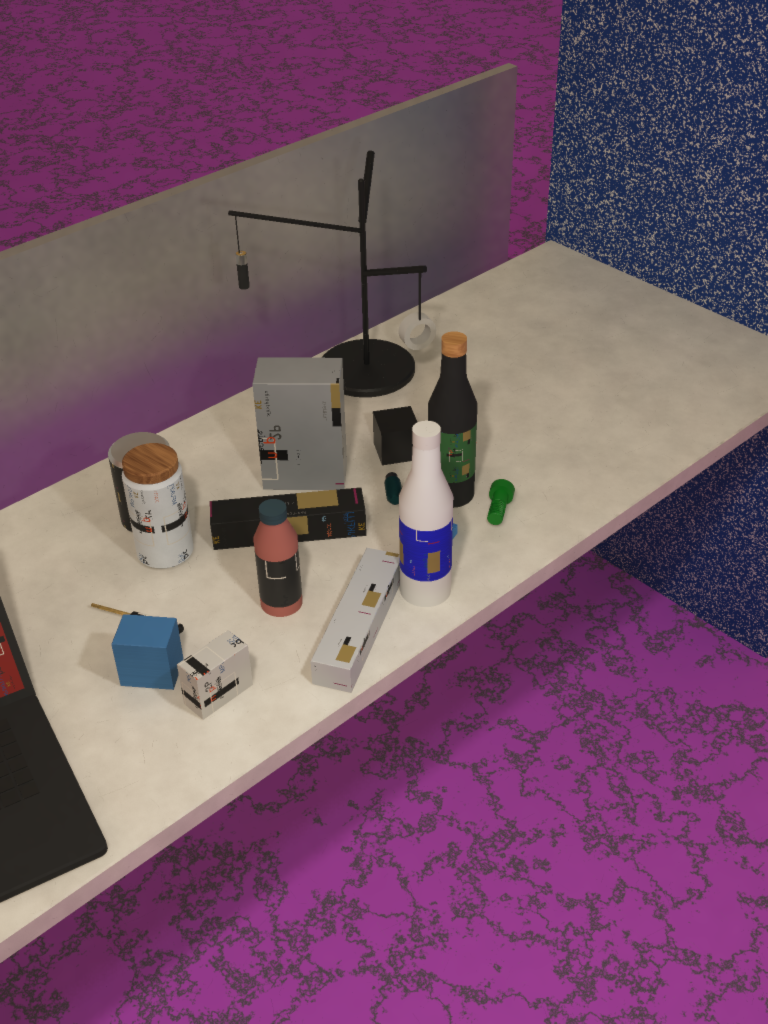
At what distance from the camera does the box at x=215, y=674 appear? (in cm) 128 cm
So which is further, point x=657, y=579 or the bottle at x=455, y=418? Point x=657, y=579
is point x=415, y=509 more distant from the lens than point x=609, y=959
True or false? False
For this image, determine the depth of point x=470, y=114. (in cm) 200 cm
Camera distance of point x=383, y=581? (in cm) 141 cm
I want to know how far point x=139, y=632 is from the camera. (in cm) 131 cm
